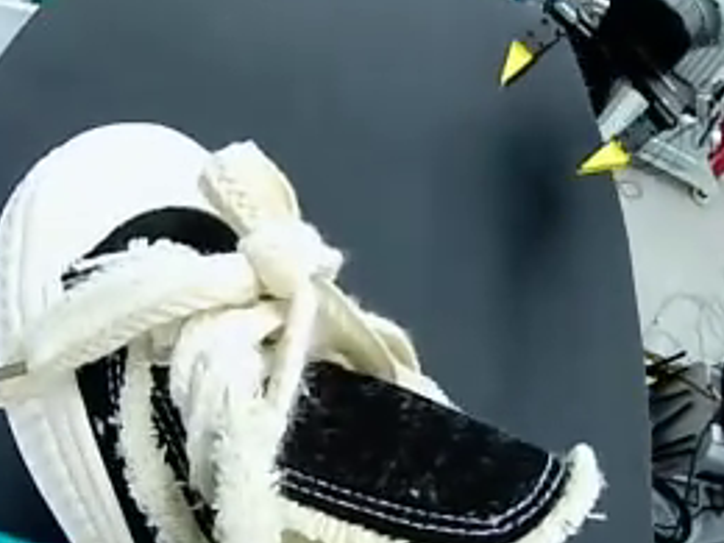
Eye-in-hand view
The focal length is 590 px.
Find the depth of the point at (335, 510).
10.6 centimeters.
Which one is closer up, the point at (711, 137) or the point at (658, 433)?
The point at (658, 433).
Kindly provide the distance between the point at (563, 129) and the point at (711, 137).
156.7 centimeters.
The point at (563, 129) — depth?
67.9 centimeters.
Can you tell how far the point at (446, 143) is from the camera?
59.8 centimeters.
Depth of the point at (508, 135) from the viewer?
63.7 centimeters.
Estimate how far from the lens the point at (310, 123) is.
56.2 centimeters.
